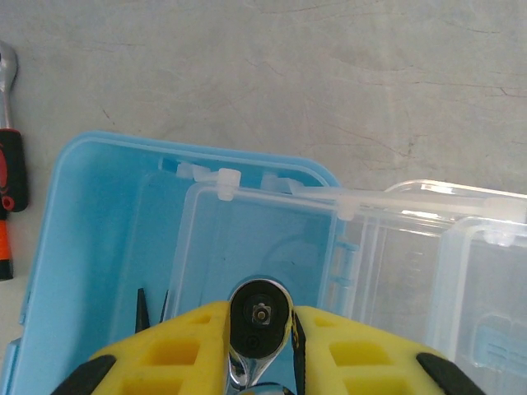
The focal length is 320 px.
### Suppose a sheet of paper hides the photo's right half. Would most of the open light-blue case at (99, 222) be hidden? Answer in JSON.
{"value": "no"}

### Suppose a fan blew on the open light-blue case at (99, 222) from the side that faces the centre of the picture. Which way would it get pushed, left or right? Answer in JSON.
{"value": "left"}

